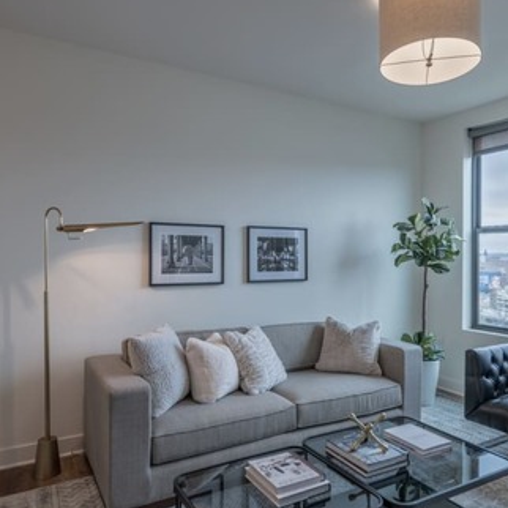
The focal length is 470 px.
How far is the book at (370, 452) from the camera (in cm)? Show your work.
Endpoints: (325, 443), (403, 466)
Real span ≈ 38.4 cm
Apparent span = √((403 − 325)² + (466 − 443)²) = 81 px
Depth = focal length × real span ÷ apparent span = 470 × 38.4 ÷ 81 = 222.8 cm
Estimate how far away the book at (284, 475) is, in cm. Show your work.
Endpoints: (245, 466), (323, 479)
Real span ≈ 34.4 cm
Apparent span = √((323 − 245)² + (479 − 466)²) = 79 px
Depth = focal length × real span ÷ apparent span = 470 × 34.4 ÷ 79 = 204.7 cm
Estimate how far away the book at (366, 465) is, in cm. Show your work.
Endpoints: (326, 454), (408, 461)
Real span ≈ 37.8 cm
Apparent span = √((408 − 326)² + (461 − 454)²) = 82 px
Depth = focal length × real span ÷ apparent span = 470 × 37.8 ÷ 82 = 216.7 cm
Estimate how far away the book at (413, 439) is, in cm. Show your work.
Endpoints: (390, 427), (443, 451)
Real span ≈ 30.5 cm
Apparent span = √((443 − 390)² + (451 − 427)²) = 58 px
Depth = focal length × real span ÷ apparent span = 470 × 30.5 ÷ 58 = 247.2 cm
